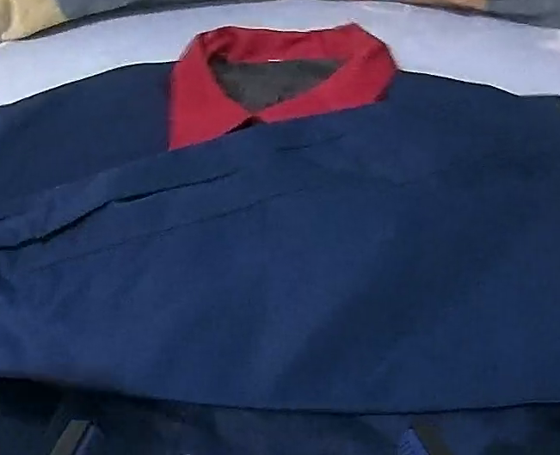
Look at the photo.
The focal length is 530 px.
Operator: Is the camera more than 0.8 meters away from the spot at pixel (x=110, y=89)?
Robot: no
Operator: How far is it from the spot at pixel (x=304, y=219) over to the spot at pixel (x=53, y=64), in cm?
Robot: approximately 38.2 centimeters
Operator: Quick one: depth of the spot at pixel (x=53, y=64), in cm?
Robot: approximately 51.3 centimeters
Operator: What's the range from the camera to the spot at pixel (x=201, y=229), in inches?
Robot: approximately 11.4 inches
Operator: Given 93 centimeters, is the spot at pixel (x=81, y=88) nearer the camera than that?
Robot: yes
